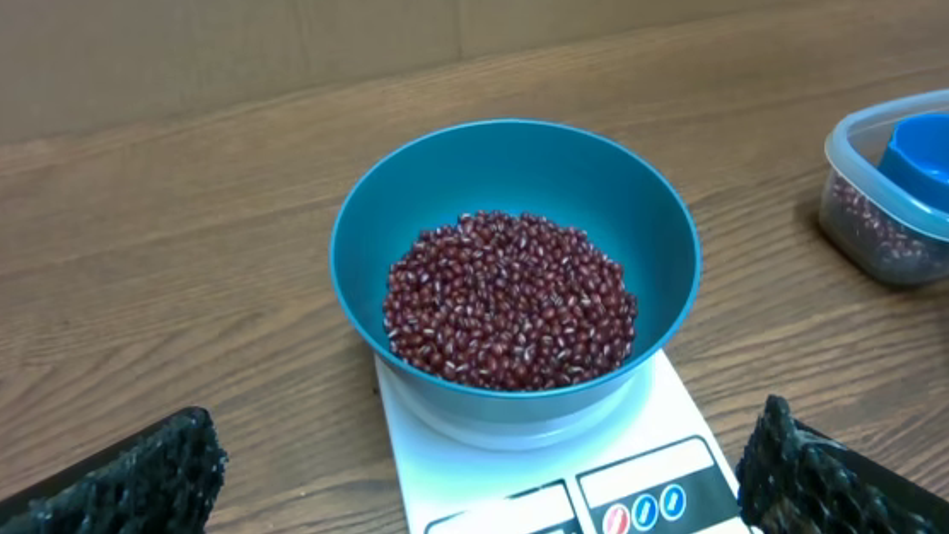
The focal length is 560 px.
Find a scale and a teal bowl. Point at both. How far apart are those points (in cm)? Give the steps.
Scale: pixel (611, 476), depth ≈ 26.1 cm
Teal bowl: pixel (512, 166), depth ≈ 32.3 cm
Gap in the image plane ≈ 16.2 cm
Depth gap = 32.3 - 26.1 = 6.2 cm
Distance = √(gap in the image plane² + depth gap²) = √(16.2² + 6.2²) = 17.3 cm
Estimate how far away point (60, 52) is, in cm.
43.9
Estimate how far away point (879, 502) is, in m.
0.067
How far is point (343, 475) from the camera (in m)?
0.282
